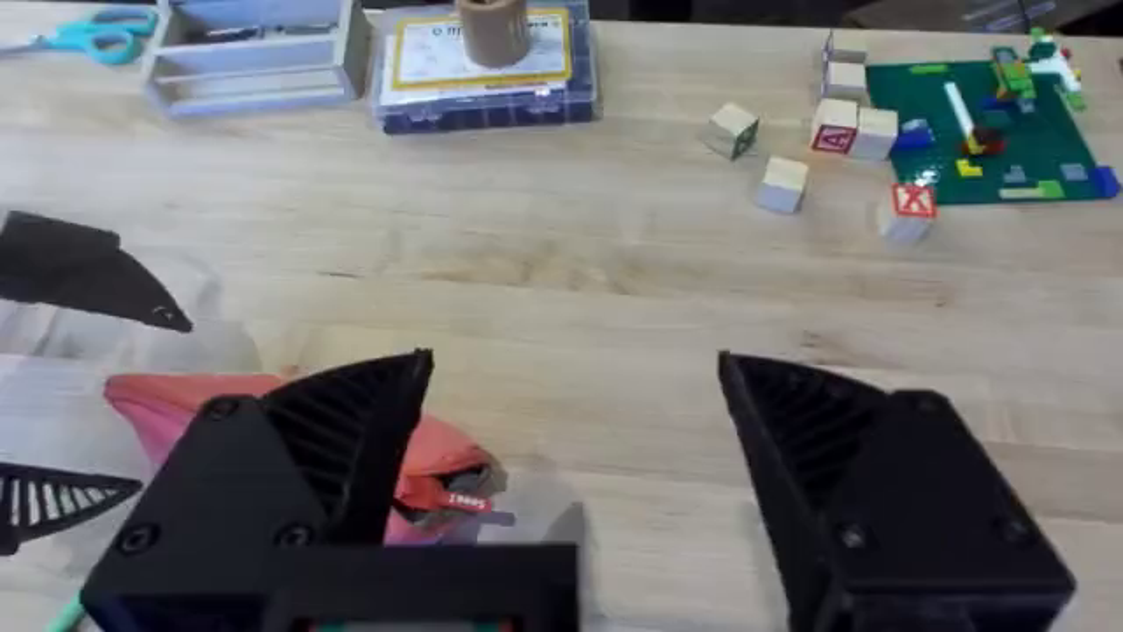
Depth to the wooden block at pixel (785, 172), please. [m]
0.50 meters
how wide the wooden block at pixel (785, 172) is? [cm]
3 centimeters
